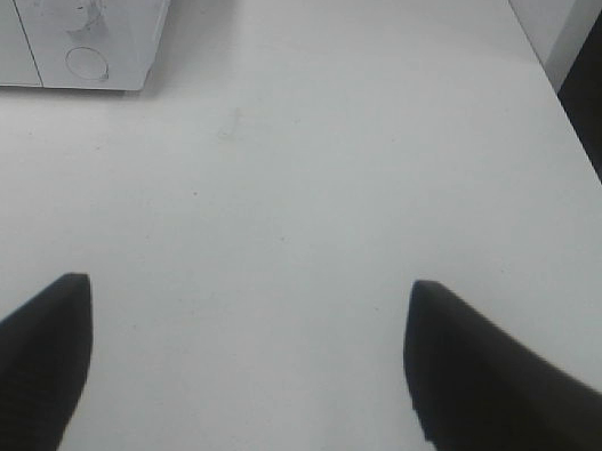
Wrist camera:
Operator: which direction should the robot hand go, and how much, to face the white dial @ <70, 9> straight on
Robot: Translate 13.7 cm to the left and 2.8 cm up.
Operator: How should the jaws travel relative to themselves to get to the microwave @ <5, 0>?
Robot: 19.3 cm to the left, 3.3 cm up and 38.4 cm forward to reach the microwave.
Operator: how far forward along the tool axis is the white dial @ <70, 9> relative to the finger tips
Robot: 36.6 cm along the approach axis.
